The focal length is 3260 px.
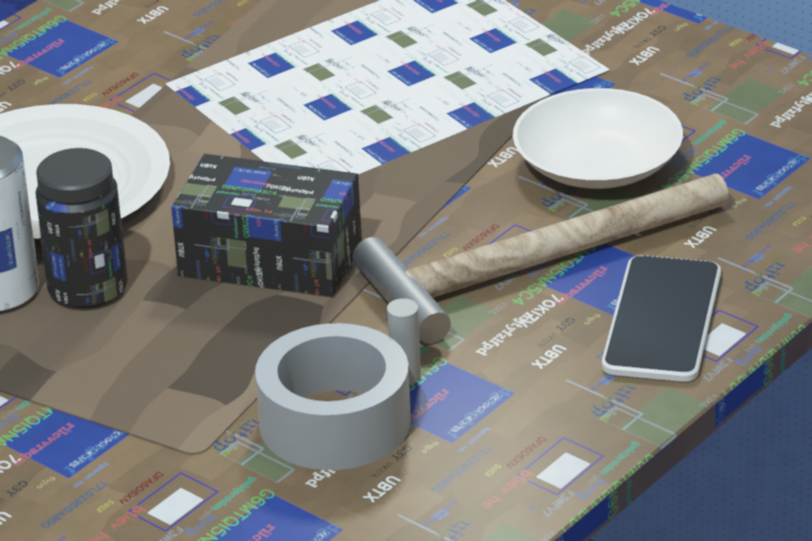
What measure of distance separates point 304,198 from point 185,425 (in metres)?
0.215

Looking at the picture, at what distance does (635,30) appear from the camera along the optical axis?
271.6 cm

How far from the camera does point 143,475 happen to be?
225.2 centimetres

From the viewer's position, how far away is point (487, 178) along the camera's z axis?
8.336 ft

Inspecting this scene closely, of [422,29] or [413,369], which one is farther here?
[422,29]

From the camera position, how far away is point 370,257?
241.4 centimetres

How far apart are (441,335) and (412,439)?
11.5 cm

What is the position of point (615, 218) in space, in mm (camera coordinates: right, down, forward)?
(157, -39, 2445)

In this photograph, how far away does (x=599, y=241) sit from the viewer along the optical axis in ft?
8.021

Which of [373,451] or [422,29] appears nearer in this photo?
[373,451]

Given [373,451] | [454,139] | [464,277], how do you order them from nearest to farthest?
[373,451]
[464,277]
[454,139]

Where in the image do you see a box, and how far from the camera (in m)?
(267, 225), 2.393 m

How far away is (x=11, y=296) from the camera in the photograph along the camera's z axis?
240.6 cm

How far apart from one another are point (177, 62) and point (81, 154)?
33.0cm

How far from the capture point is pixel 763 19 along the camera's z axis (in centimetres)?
288.3

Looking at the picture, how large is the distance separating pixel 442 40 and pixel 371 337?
0.484m

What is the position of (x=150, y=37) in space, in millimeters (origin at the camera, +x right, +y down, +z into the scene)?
(-215, -196, 2737)

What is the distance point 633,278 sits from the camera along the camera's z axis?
7.902ft
